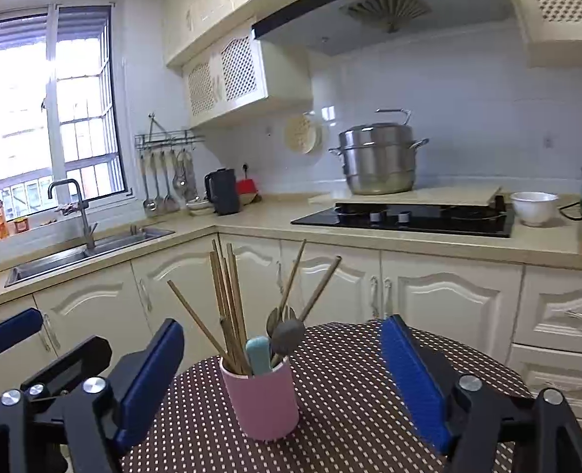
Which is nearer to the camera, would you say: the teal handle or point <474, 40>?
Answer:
teal handle
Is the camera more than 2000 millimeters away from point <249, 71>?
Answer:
No.
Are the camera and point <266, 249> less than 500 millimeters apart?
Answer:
No.
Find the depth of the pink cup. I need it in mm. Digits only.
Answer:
322
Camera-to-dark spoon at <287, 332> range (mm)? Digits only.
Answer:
312
